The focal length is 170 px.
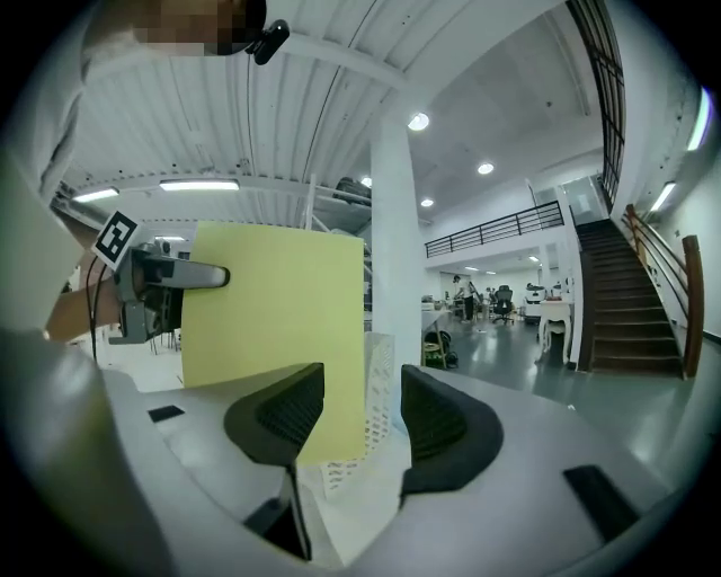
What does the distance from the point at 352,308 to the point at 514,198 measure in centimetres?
711.0

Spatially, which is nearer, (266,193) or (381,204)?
(381,204)

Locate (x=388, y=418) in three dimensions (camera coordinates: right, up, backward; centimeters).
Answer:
(6.5, -36.0, -37.7)

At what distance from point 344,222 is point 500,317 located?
18.470ft

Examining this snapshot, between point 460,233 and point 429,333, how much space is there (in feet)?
19.324

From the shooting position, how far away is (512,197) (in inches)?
171.25

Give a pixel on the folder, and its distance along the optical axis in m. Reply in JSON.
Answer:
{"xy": [277, 327], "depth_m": 0.193}

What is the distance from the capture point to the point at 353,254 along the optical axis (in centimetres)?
25.8

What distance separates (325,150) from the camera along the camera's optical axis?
5.807 feet

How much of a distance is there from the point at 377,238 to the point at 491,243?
6.213 m

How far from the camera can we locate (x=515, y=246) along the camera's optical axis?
4457 mm

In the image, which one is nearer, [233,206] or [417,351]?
[417,351]

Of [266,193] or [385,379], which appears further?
[266,193]

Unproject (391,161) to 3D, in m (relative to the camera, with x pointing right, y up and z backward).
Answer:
(0.207, 0.889, -1.095)

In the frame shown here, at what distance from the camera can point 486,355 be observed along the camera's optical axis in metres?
2.129

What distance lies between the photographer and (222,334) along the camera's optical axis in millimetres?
167

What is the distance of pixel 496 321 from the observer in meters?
4.520

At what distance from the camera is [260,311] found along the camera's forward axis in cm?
18.8
